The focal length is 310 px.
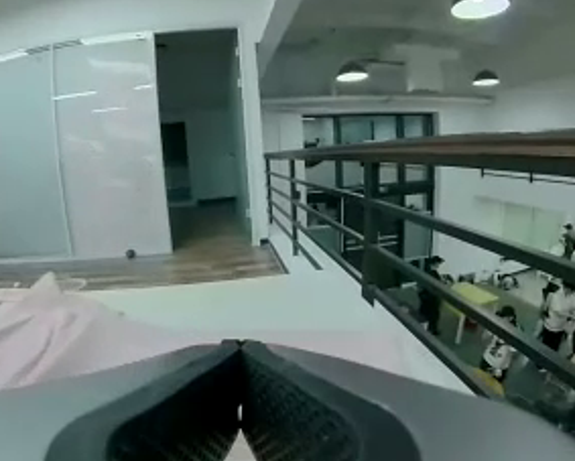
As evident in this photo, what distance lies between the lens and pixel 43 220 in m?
2.701

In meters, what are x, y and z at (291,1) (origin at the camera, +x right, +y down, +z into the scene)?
(0.077, -1.723, 1.926)

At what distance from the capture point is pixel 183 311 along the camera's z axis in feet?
1.342

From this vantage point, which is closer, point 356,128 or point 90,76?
point 90,76

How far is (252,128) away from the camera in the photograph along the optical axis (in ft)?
9.828

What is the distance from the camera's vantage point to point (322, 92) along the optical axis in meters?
5.627

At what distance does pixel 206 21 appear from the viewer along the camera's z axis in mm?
2619

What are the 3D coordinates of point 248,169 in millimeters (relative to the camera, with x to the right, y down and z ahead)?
(-397, -635, 3096)

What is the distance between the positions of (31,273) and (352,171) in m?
6.457

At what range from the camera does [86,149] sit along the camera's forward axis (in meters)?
2.674

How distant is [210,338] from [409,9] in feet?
18.645

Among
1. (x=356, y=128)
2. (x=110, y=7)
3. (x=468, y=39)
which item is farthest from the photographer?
(x=356, y=128)

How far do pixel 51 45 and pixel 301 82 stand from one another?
14.250 feet

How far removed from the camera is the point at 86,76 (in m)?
2.491

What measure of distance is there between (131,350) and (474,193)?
8844 mm

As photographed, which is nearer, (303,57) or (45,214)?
(45,214)

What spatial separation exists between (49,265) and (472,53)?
25.942 ft

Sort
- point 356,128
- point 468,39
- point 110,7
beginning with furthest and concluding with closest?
1. point 356,128
2. point 468,39
3. point 110,7

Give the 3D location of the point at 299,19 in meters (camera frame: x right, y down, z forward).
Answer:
(0.295, -3.546, 4.434)

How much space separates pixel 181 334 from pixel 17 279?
10.489 ft

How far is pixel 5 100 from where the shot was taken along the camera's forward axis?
89.74 inches

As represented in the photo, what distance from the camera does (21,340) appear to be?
282 mm

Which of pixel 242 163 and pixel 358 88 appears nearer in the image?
pixel 242 163
